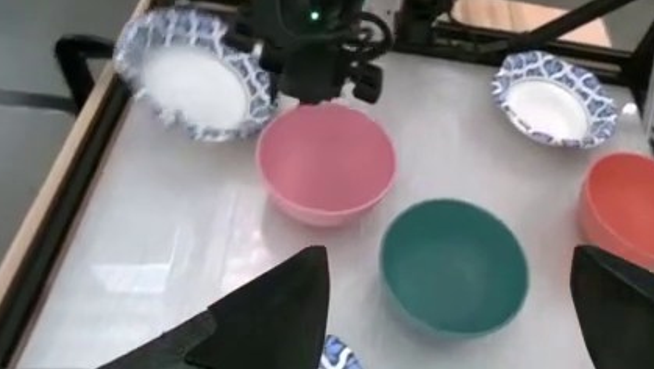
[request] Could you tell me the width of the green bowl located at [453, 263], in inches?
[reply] 5.9 in
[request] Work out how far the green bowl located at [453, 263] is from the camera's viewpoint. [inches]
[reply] 22.2 in
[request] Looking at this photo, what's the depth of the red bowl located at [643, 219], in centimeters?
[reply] 66.0 cm
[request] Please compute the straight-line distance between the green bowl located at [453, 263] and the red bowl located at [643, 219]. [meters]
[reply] 0.279 m
